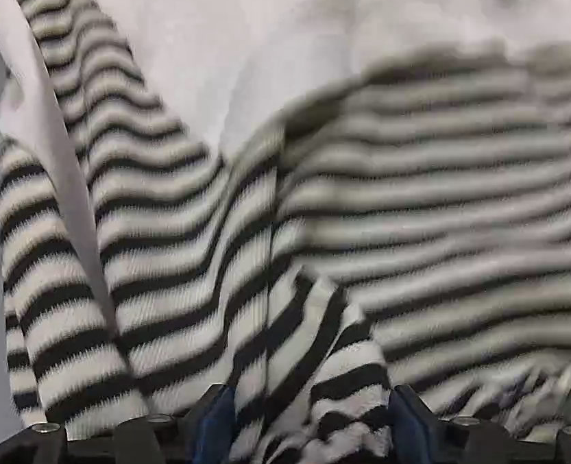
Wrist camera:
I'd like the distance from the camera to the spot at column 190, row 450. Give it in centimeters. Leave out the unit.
9

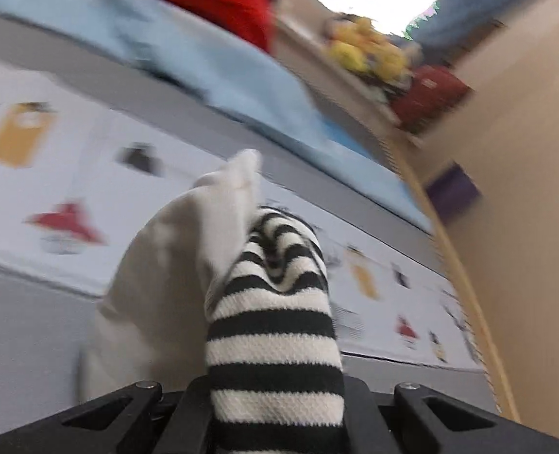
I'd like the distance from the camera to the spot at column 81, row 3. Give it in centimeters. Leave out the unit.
56

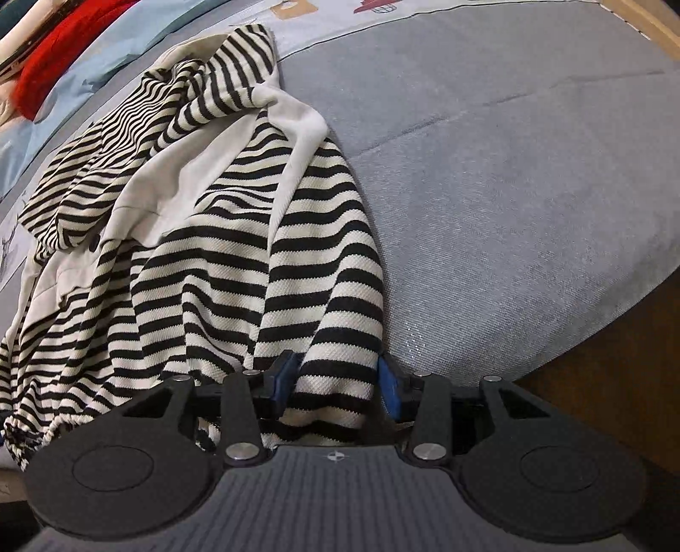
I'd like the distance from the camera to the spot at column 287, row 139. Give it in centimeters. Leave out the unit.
20

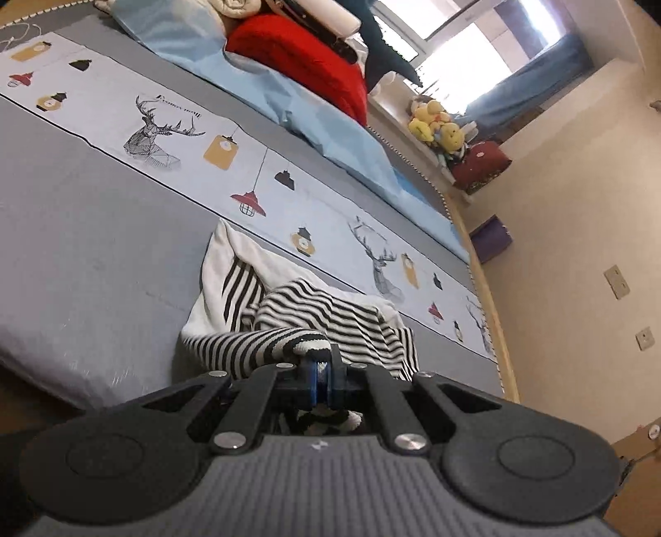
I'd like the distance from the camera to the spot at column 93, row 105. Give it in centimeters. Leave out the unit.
42

